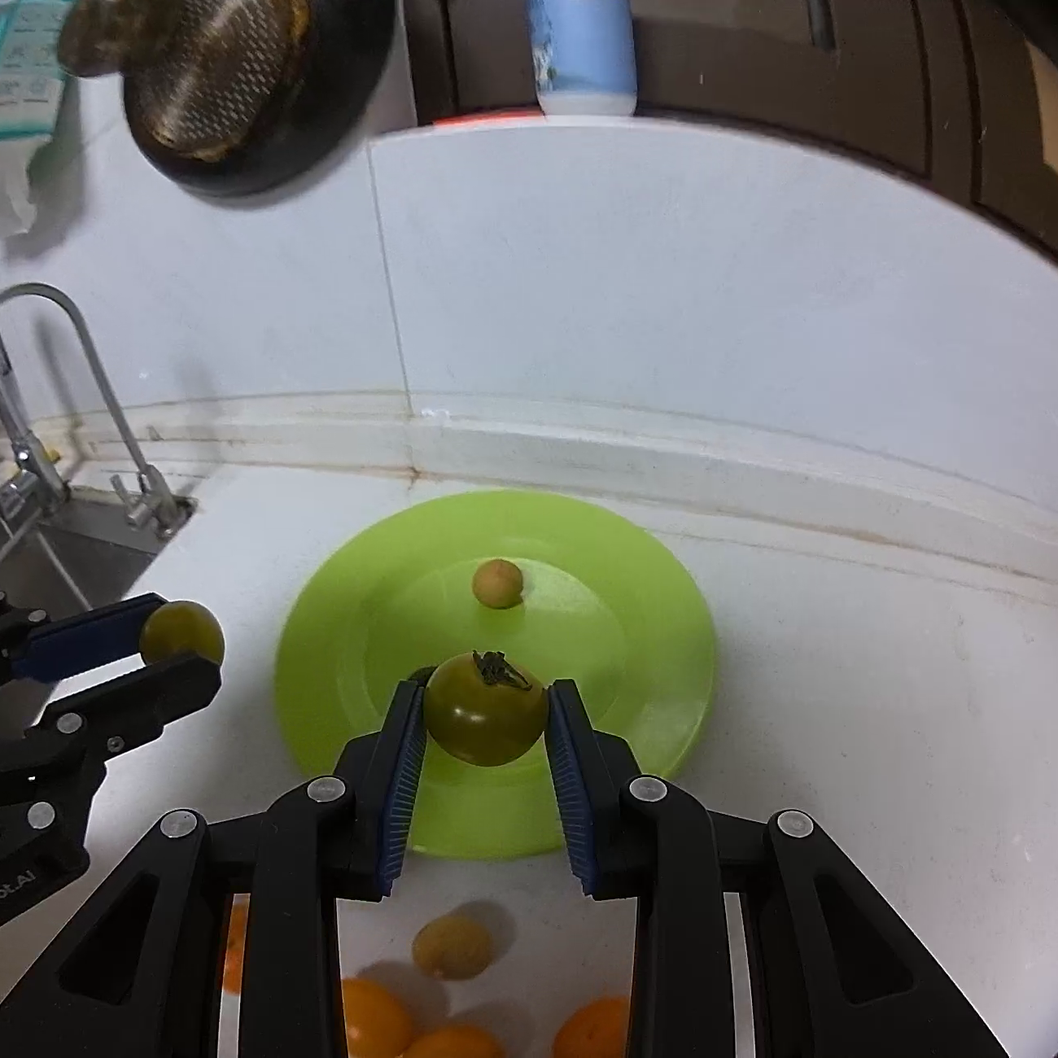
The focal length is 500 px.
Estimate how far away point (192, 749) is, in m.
0.222
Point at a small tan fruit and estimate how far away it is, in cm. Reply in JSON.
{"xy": [496, 583], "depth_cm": 26.0}
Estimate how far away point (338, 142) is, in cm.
21.7
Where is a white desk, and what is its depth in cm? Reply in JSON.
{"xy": [885, 733], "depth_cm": 19.0}
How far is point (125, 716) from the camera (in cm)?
9.8
